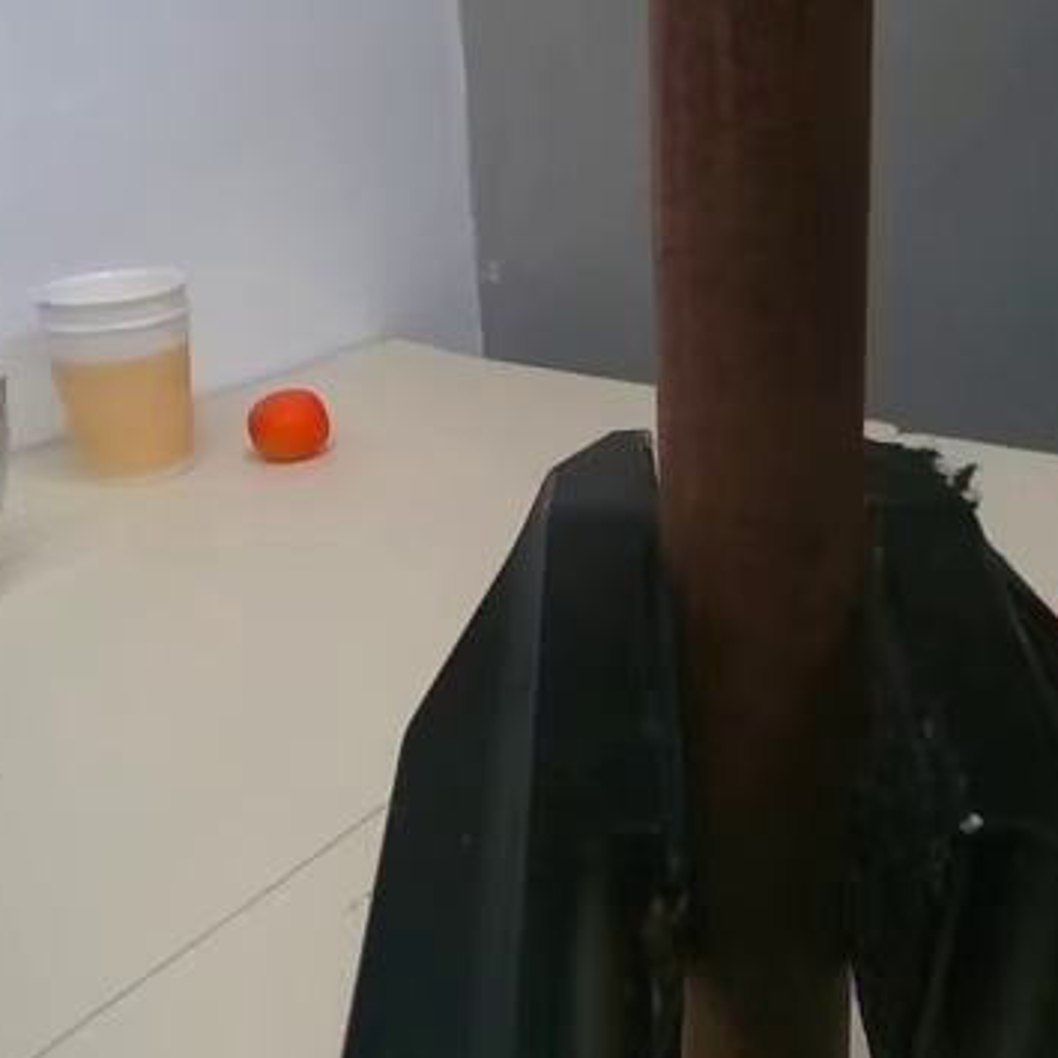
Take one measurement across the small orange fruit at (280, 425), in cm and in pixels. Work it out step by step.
Real size ≈ 4.3 cm
Endpoints: (249, 425), (330, 425)
Apparent size = 330 - 249 = 81 px
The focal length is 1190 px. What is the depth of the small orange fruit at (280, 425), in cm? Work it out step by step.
Depth = focal length × real size / apparent size = 1190 × 4.3 / 81 = 63.2 cm
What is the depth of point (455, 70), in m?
0.93
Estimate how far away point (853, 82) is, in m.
0.06
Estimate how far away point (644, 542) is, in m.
0.07
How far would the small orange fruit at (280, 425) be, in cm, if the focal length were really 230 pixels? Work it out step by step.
Depth = focal length × real size / apparent size = 230 × 4.3 / 81 = 12.2 cm
